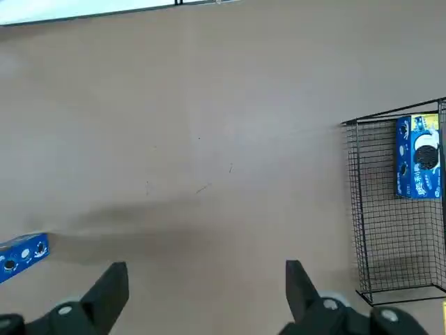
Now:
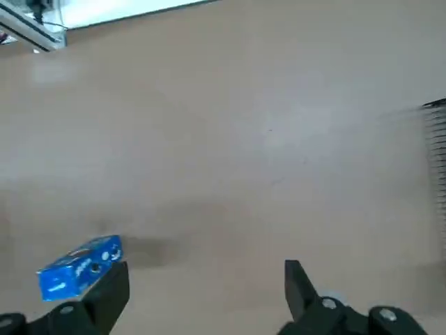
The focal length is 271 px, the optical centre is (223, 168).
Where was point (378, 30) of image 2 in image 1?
[303, 50]
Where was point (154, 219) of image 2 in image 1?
[83, 219]
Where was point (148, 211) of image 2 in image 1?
[77, 211]
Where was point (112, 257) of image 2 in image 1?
[35, 255]
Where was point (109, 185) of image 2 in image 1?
[39, 184]
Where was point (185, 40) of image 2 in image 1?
[121, 47]
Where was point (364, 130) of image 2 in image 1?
[287, 143]
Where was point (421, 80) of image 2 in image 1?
[340, 99]
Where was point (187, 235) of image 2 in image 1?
[115, 236]
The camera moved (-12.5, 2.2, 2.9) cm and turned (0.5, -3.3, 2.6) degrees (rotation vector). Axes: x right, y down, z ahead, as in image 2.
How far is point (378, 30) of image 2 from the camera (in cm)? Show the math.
Match in image 1: (303, 50)
Lens distortion: small
Corrected for the turn = (303, 50) rotated by (-0.5, 3.3, -2.6) degrees = (314, 47)
Disparity in x = 314 - 378 = -64 px
Pixels from centre = 314 - 223 = 91 px
Depth = (focal length * move right - pixels from centre * move ahead) / disparity = (271 * (-12.5) - 91 * 2.9) / (-64) = (-3387.5 - 263.9) / (-64) = -3651.4 / (-64) = 57.1 cm
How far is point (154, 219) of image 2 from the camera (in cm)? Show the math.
Match in image 1: (83, 219)
Lens distortion: small
Corrected for the turn = (83, 219) rotated by (-0.5, 3.3, -2.6) degrees = (104, 226)
Disparity in x = 104 - 154 = -50 px
Pixels from centre = 104 - 223 = -119 px
Depth = (focal length * move right - pixels from centre * move ahead) / disparity = (271 * (-12.5) - (-119) * 2.9) / (-50) = (-3387.5 - (-345.1)) / (-50) = -3042.4 / (-50) = 60.8 cm
